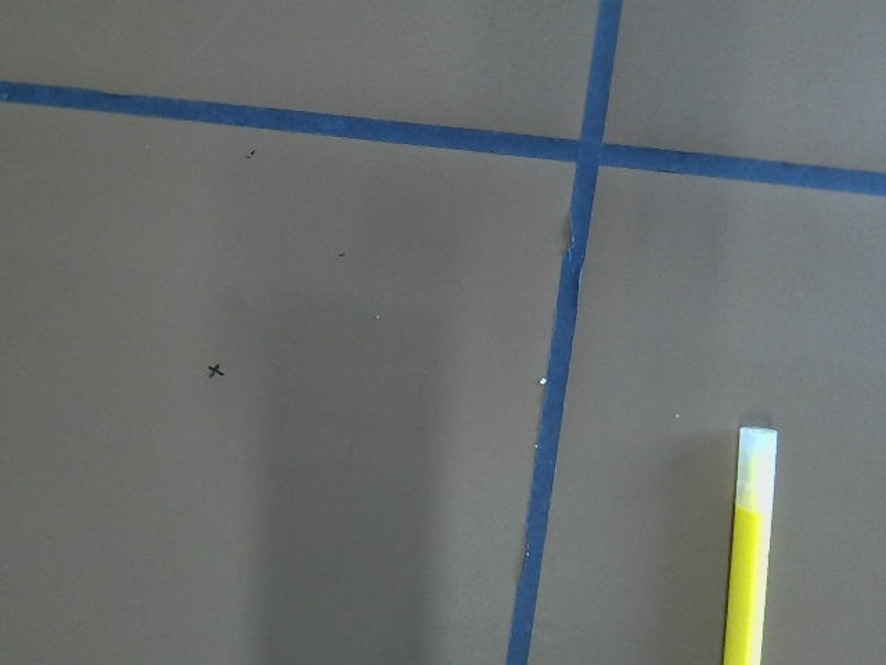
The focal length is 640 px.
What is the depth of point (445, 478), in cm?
31.0
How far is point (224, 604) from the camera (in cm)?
32.2
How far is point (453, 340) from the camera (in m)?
0.30
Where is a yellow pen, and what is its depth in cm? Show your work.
Pixel: (755, 484)
Opposite edges: (733, 545), (769, 548)
Apparent size = sqrt((769 - 733)^2 + (548 - 545)^2) = 36 px
Real size ≈ 1.6 cm
Depth = focal length * real size / apparent size = 640 * 1.6 / 36 = 28.4 cm
